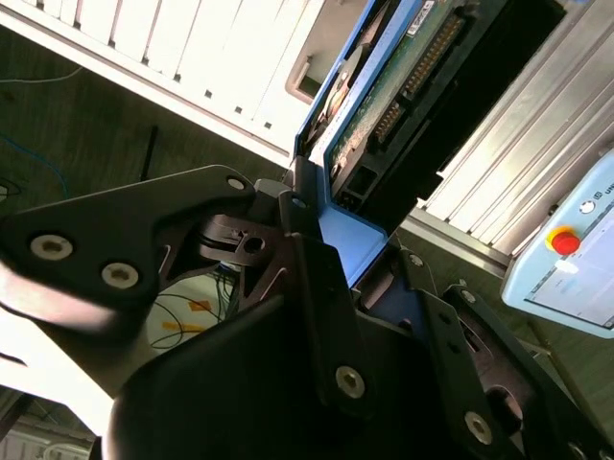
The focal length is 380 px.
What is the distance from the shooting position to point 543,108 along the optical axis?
44.6cm

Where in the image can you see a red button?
(566, 241)

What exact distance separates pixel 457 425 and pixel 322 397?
0.092 ft

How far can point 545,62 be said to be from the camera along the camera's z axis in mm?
420

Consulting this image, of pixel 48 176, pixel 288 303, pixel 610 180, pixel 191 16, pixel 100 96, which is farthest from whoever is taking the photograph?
pixel 48 176

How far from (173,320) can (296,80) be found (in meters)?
1.415

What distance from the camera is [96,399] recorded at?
64 mm

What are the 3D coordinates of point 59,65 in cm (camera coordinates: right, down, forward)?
(-80.8, -53.2, 122.9)

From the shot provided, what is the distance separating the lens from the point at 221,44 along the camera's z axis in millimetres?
427

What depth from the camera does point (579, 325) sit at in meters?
0.570

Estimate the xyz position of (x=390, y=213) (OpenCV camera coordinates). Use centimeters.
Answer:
(2.9, -0.5, 12.9)

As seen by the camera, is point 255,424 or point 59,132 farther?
point 59,132

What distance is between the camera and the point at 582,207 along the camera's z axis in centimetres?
46.6

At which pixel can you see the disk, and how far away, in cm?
(384,91), 12.9 cm

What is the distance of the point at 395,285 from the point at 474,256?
492 millimetres

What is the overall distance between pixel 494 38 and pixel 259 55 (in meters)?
0.377

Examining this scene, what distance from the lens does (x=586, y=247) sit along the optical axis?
1.630ft

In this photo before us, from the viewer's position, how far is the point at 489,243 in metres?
0.551
